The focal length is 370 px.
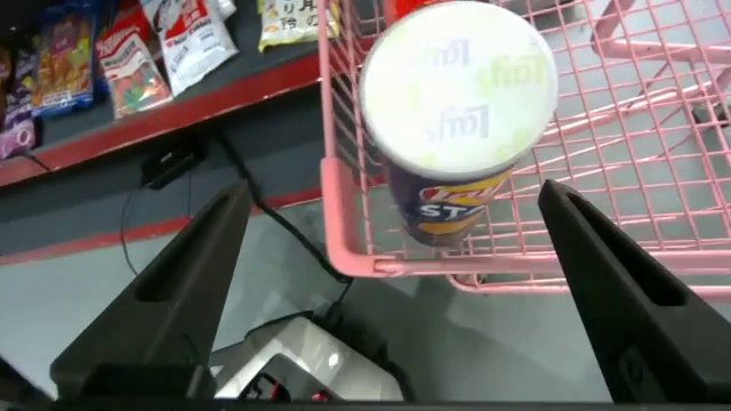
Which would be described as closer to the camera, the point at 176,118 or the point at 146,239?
the point at 176,118

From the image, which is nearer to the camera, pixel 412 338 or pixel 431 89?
pixel 431 89

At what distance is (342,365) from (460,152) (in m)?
0.699

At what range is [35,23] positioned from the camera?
78.0 cm

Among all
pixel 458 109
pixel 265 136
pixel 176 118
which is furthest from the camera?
pixel 265 136

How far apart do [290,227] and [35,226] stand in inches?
39.41

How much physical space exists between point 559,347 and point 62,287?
1.589 metres

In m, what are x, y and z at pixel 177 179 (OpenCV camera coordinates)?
(-0.547, -0.091, 1.125)

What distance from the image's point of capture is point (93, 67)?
0.675m

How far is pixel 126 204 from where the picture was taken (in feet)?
3.895

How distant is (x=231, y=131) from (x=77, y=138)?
418 millimetres

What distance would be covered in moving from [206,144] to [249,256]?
13.94 inches

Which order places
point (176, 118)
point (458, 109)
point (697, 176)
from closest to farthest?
point (458, 109) → point (176, 118) → point (697, 176)

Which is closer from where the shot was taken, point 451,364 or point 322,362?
point 322,362

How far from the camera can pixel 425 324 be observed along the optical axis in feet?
3.049

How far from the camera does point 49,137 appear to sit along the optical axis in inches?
28.42

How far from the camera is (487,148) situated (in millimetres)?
110

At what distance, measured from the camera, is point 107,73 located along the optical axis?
2.124ft

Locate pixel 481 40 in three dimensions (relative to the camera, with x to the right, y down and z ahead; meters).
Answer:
(0.038, -0.052, 0.114)

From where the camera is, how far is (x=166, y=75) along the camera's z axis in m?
0.625

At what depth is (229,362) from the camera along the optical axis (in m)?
0.820

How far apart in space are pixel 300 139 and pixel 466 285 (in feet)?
1.803

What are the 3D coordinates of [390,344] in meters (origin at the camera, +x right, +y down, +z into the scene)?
(0.078, 0.344, 0.957)
